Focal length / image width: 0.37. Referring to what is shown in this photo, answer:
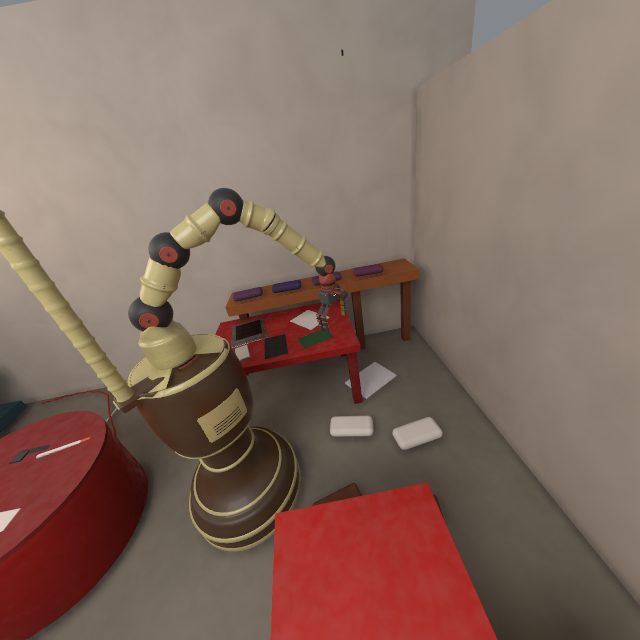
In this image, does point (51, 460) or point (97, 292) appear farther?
point (97, 292)

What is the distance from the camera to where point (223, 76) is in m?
1.460

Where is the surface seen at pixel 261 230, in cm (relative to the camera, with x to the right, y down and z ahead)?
(-19.8, -30.2, 88.9)

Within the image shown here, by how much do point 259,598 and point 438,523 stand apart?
2.569ft

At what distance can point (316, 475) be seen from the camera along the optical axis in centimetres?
140.5

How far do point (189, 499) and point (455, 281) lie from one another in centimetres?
184.8

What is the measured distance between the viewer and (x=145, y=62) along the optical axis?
1.401 m

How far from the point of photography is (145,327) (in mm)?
839

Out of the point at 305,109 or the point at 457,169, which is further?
the point at 305,109

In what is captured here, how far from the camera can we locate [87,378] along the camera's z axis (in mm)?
2339

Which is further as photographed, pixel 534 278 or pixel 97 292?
pixel 97 292

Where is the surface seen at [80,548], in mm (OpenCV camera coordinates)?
(-980, 935, 1077)

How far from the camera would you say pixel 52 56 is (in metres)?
1.355

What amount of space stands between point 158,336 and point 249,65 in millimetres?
1577

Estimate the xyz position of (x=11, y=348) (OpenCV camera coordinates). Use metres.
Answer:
(-2.490, 0.230, 2.123)

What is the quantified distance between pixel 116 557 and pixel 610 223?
7.422 feet

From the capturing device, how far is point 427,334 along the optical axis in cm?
214.7

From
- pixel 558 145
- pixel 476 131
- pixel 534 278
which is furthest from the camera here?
pixel 476 131

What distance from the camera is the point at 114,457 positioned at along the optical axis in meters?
1.287

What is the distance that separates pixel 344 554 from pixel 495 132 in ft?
5.354

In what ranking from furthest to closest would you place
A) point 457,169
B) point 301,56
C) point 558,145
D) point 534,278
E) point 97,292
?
1. point 97,292
2. point 301,56
3. point 457,169
4. point 534,278
5. point 558,145

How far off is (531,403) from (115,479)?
6.387 feet

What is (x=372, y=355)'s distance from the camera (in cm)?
216.4
